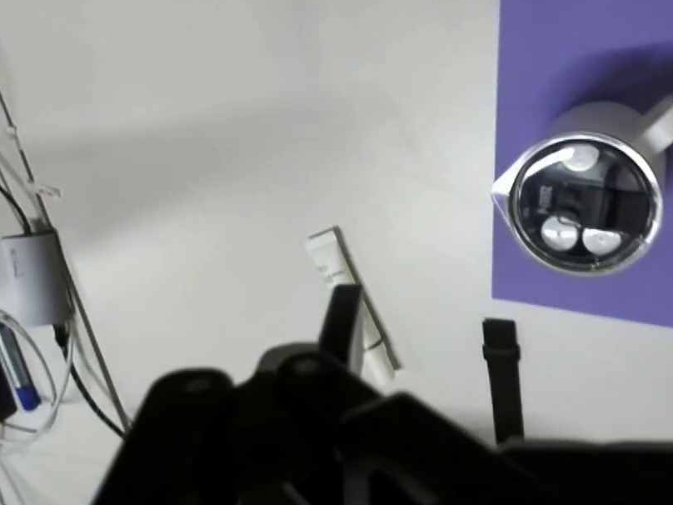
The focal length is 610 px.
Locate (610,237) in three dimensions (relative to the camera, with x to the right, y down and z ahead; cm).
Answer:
(15.6, -0.8, 33.1)

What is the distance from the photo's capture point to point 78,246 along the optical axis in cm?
70.2

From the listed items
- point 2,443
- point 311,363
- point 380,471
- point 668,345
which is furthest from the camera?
point 2,443

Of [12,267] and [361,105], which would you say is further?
[12,267]

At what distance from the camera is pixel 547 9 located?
0.381 meters

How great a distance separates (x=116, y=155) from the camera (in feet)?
2.039

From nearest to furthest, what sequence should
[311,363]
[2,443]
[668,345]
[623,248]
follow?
[311,363]
[623,248]
[668,345]
[2,443]

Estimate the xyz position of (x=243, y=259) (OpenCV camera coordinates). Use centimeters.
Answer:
(-8.6, 0.6, 59.3)

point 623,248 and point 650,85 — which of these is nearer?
point 623,248

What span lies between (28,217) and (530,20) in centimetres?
58.2

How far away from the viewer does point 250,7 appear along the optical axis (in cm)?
48.9

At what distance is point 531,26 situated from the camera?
0.390m

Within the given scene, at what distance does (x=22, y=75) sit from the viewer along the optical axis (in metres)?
0.642

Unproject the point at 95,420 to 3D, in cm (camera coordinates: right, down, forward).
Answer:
(-29.8, 21.0, 81.8)

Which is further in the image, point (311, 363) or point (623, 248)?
point (623, 248)

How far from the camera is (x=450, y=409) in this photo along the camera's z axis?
21.36 inches

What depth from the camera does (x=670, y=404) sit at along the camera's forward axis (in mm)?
441

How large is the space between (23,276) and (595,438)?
61.7cm

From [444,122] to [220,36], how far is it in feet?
0.667

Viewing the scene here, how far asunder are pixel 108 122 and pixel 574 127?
452 millimetres

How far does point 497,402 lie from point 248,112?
326mm

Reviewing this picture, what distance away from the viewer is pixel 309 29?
47.1 cm

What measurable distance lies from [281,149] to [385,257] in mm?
127
